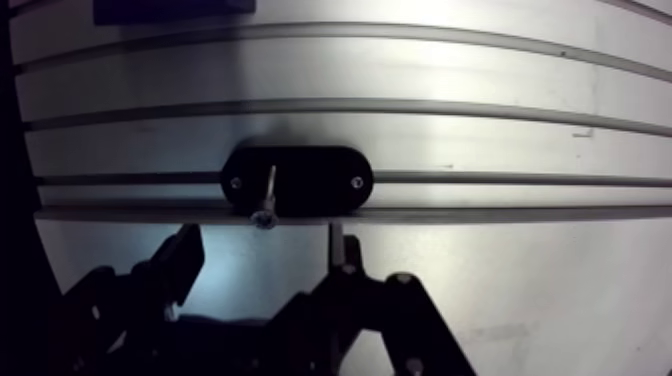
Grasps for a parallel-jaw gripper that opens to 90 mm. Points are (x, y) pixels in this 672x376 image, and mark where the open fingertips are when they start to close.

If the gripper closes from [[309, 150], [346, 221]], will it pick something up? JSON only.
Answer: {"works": false, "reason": "slips"}

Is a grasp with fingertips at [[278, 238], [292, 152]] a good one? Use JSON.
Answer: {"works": true}

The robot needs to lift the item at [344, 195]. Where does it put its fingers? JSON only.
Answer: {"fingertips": [[284, 228], [288, 162]]}

